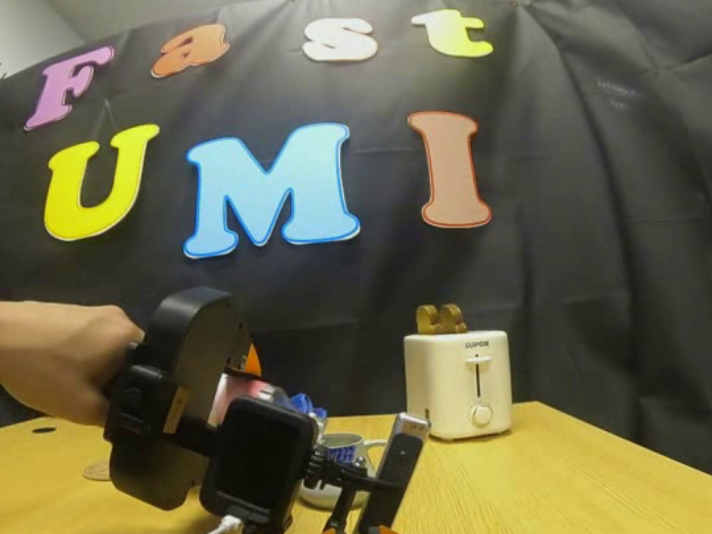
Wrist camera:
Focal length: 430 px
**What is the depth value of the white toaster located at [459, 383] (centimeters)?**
Approximately 52.7 centimeters.

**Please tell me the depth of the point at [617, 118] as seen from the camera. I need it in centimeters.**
The camera is 75.7 centimeters from the point at [617, 118].

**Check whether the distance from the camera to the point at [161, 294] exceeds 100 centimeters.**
No.

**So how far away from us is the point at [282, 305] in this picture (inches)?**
Its depth is about 30.8 inches.

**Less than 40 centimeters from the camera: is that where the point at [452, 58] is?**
No.

